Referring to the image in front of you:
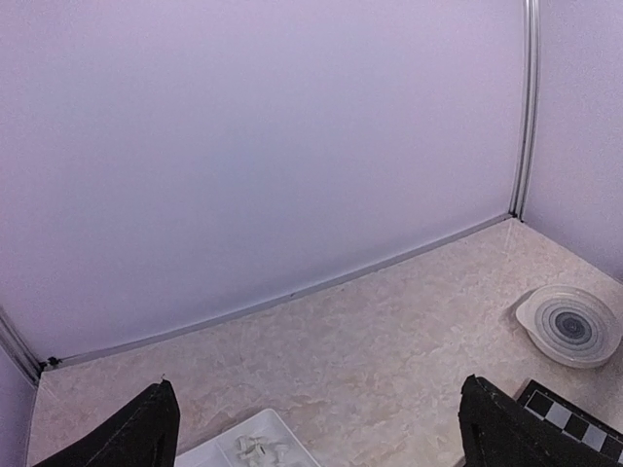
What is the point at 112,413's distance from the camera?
0.404 meters

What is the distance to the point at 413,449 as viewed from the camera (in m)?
0.342

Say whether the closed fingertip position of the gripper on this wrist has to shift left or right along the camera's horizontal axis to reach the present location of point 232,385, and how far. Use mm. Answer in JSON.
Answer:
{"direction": "left", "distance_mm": 117}

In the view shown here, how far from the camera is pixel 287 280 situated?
64.4cm

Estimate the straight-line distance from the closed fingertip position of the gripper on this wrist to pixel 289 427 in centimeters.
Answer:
35.5

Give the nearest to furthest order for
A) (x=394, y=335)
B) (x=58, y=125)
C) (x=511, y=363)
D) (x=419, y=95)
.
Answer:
(x=58, y=125) → (x=511, y=363) → (x=394, y=335) → (x=419, y=95)

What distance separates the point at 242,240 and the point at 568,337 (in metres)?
0.566

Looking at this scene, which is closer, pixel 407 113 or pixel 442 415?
pixel 442 415

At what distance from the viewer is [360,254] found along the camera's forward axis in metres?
0.686

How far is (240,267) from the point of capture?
592mm

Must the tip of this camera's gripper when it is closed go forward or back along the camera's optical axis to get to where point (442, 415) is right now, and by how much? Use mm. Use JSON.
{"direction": "forward", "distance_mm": 280}

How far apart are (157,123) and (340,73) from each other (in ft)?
0.949

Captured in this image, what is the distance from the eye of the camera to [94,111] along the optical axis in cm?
38.8

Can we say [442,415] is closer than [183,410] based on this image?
Yes

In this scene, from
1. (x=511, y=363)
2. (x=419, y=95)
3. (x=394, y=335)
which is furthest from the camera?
(x=419, y=95)

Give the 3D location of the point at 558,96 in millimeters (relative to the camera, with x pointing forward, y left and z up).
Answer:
(615, -573, 320)

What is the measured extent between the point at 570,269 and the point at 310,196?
1.845 ft

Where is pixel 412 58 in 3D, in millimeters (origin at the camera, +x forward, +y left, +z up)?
(538, -176, 310)

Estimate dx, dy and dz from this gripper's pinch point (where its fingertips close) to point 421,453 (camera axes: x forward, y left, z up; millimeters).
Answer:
(241, -127, -209)

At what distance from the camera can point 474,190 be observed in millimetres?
746

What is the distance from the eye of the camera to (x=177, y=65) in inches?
16.13

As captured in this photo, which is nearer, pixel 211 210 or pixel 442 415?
pixel 442 415

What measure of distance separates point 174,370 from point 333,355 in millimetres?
249

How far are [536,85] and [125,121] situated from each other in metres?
0.863

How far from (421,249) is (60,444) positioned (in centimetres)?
77.2

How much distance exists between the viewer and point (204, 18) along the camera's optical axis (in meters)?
0.393

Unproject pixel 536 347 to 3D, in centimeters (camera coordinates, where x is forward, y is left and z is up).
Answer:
(43.6, -34.8, -17.7)
